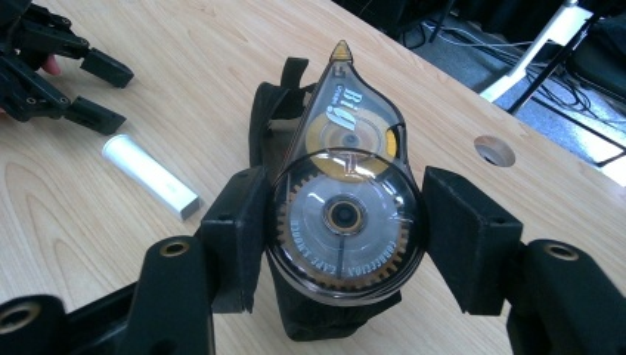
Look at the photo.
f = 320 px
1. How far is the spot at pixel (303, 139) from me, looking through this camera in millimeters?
96
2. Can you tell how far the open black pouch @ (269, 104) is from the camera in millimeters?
247
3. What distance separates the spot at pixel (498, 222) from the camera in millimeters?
71
